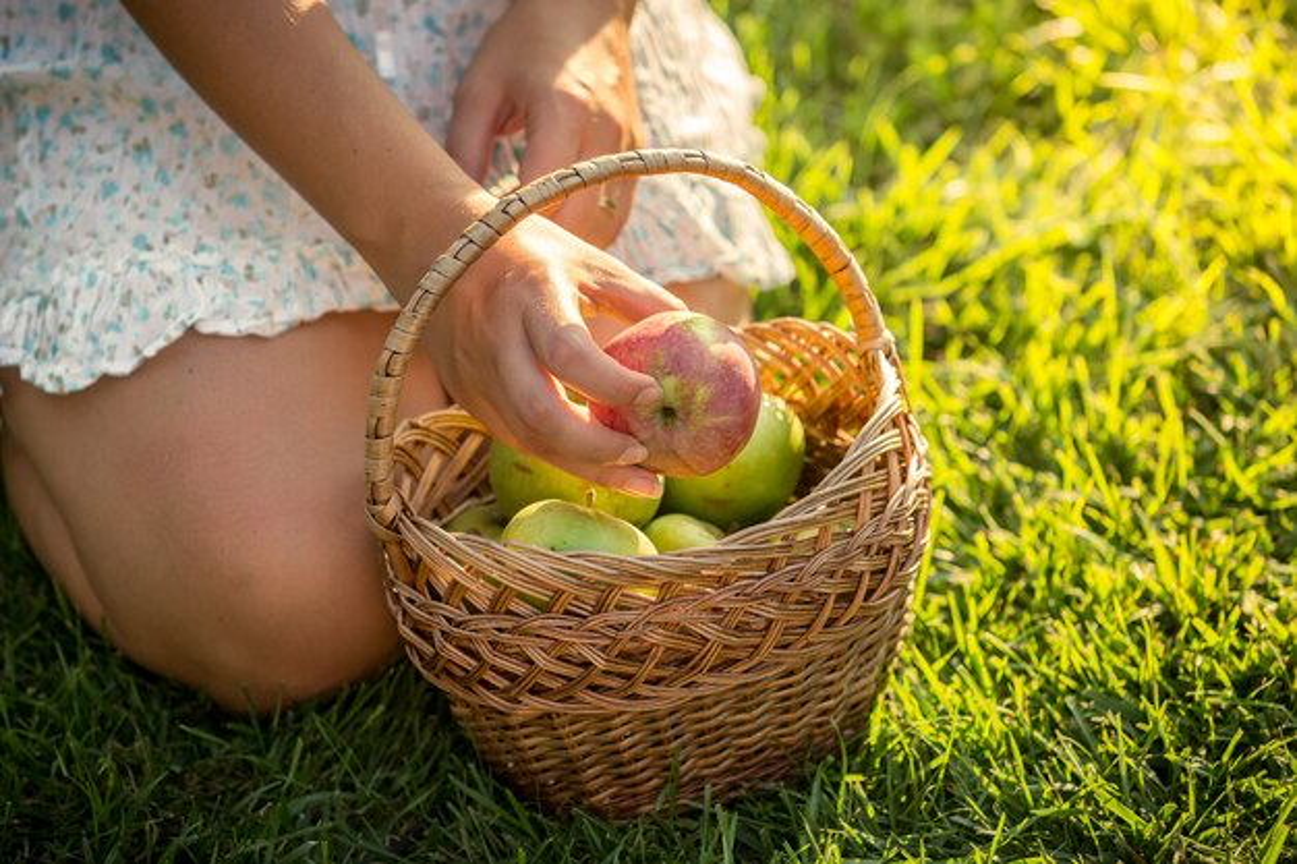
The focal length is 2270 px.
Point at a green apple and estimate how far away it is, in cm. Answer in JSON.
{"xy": [558, 485], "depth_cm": 110.1}
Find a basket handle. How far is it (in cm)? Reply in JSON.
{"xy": [543, 199], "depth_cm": 97.7}
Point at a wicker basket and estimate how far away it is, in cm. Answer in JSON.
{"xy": [715, 610], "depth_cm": 100.7}
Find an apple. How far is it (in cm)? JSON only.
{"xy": [688, 392], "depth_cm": 101.5}
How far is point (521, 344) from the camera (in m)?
0.987
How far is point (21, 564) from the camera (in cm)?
127.6
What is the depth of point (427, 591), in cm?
103.8
